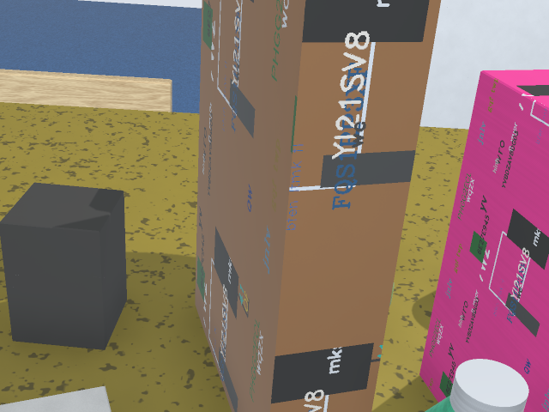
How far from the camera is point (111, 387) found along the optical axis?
455mm

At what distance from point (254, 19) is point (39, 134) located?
54.6 cm

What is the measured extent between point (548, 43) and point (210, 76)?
2.209 meters

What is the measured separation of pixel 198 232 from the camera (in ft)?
1.659

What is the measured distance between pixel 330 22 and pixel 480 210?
173mm

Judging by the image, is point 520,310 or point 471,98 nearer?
point 520,310

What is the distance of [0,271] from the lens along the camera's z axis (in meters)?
0.563

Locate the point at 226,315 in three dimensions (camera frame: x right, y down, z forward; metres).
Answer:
(-0.029, 0.066, 0.436)

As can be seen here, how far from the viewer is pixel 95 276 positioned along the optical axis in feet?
1.510

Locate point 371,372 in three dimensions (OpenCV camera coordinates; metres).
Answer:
(0.049, 0.084, 0.364)

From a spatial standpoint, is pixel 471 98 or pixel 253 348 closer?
pixel 253 348

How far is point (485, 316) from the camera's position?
402 millimetres

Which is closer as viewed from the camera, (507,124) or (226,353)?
(507,124)

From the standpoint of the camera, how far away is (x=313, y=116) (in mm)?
289

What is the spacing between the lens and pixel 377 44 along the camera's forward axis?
0.283 meters

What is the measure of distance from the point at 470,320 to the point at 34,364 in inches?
10.87

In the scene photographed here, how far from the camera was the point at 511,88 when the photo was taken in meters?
0.366
